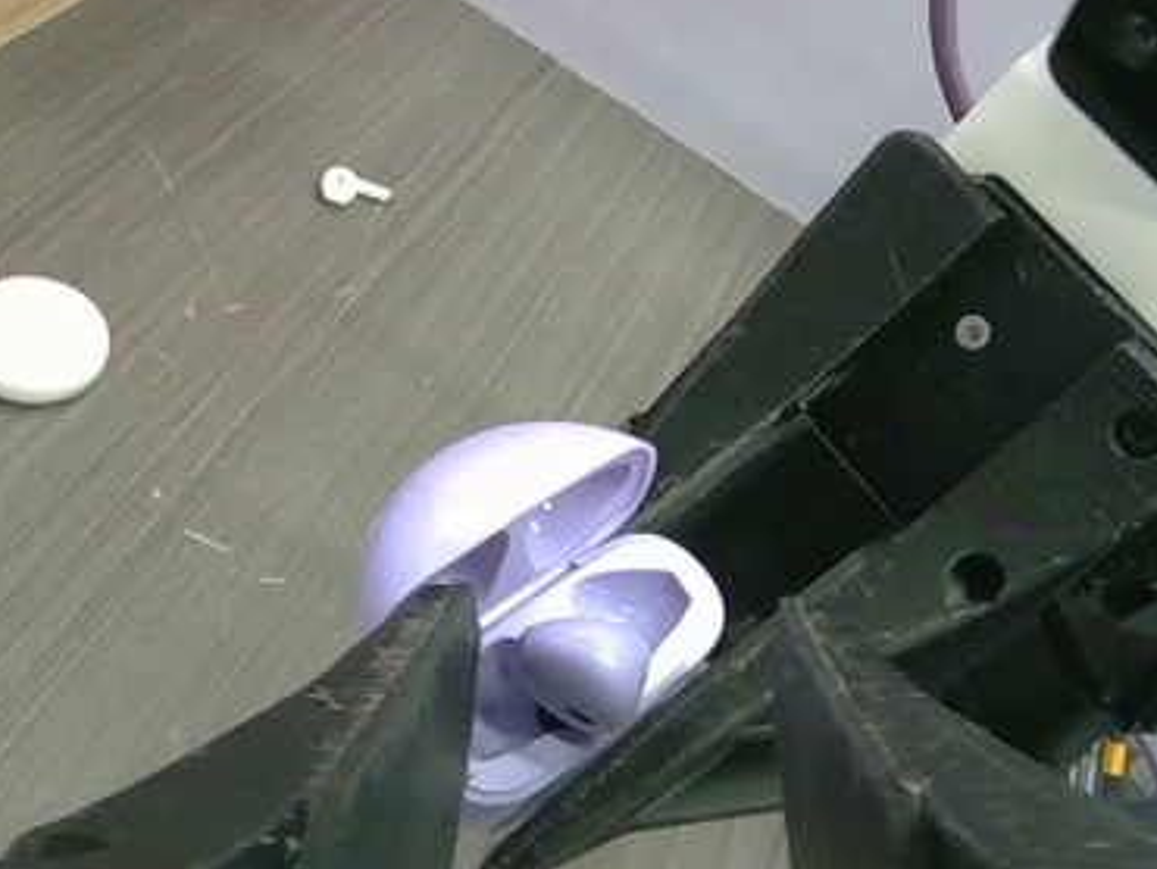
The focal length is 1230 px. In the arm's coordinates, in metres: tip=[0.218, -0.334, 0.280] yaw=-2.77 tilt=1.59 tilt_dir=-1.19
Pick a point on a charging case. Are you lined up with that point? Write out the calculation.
Charging case: at (514, 517)
Where the gripper would land if lowered straight down: (594, 646)
Gap right in the picture ≈ -0.015 m
Gap up in the picture ≈ 0.007 m
Picture right, in the arm's axes = (cos(yaw), sin(yaw)) = (cos(-2.77), sin(-2.77)) = (-0.932, -0.363)
Picture up, in the arm's axes = (-sin(yaw), cos(yaw)) = (0.363, -0.932)
Move = gap right × picture right + gap up × picture up = -0.015 × (-0.932, -0.363) + 0.007 × (0.363, -0.932) = (0.017, -0.001) m
Goal = tip + move = (0.218, -0.334) + (0.017, -0.001) = (0.235, -0.335) m
Length of the move = √(0.017² + (-0.001)²) = 0.017 m
Lined up (within 0.02 m)? 0.017 < 0.02, so yes
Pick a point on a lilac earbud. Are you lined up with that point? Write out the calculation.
Lilac earbud: at (583, 667)
Where the gripper would land if lowered straight down: (594, 646)
Gap right in the picture ≈ -0.001 m
Gap up in the picture ≈ -0.003 m
Picture right, in the arm's axes = (cos(yaw), sin(yaw)) = (cos(-2.77), sin(-2.77)) = (-0.932, -0.363)
Picture up, in the arm's axes = (-sin(yaw), cos(yaw)) = (0.363, -0.932)
Move = gap right × picture right + gap up × picture up = -0.001 × (-0.932, -0.363) + (-0.003) × (0.363, -0.932) = (0.000, 0.003) m
Goal = tip + move = (0.218, -0.334) + (0.000, 0.003) = (0.218, -0.331) m
Length of the move = √(0.000² + 0.003²) = 0.003 m
Lined up (within 0.02 m)? 0.003 < 0.02, so yes
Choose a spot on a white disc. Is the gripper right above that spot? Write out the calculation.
White disc: at (26, 332)
Where the gripper would land if lowered straight down: (594, 646)
Gap right in the picture ≈ -0.127 m
Gap up in the picture ≈ 0.228 m
Picture right, in the arm's axes = (cos(yaw), sin(yaw)) = (cos(-2.77), sin(-2.77)) = (-0.932, -0.363)
Picture up, in the arm's axes = (-sin(yaw), cos(yaw)) = (0.363, -0.932)
Move = gap right × picture right + gap up × picture up = -0.127 × (-0.932, -0.363) + 0.228 × (0.363, -0.932) = (0.201, -0.166) m
Goal = tip + move = (0.218, -0.334) + (0.201, -0.166) = (0.419, -0.500) m
Length of the move = √(0.201² + (-0.166)²) = 0.261 m
Lined up (within 0.02 m)? 0.261 ≥ 0.02, so no
